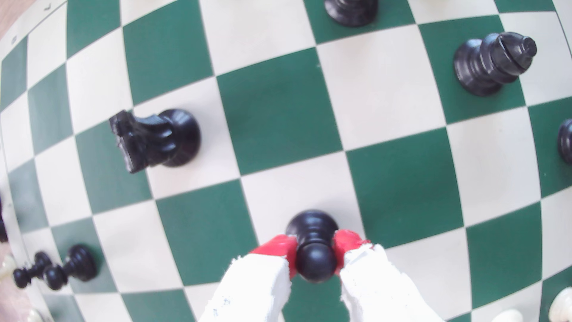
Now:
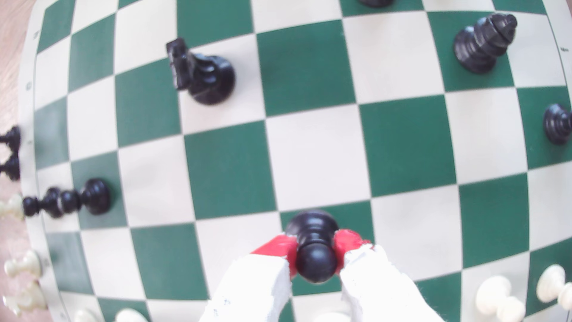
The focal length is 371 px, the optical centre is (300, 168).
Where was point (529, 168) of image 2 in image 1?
[543, 196]
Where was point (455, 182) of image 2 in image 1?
[462, 225]
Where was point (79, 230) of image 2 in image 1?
[73, 293]
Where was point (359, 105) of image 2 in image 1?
[346, 152]
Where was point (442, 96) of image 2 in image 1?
[444, 129]
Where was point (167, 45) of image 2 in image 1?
[110, 120]
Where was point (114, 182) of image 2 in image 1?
[96, 249]
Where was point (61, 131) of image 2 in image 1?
[36, 195]
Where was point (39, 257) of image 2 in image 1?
[42, 316]
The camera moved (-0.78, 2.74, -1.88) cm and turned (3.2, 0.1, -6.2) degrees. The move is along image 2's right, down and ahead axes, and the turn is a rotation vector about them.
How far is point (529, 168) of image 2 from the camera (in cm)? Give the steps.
In image 1: (543, 196)
Lens distortion: too large to triangulate
Depth by eye: about 13.1 cm
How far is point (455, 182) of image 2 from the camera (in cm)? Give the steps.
In image 1: (462, 225)
Lens distortion: too large to triangulate
Depth by eye: about 13.6 cm
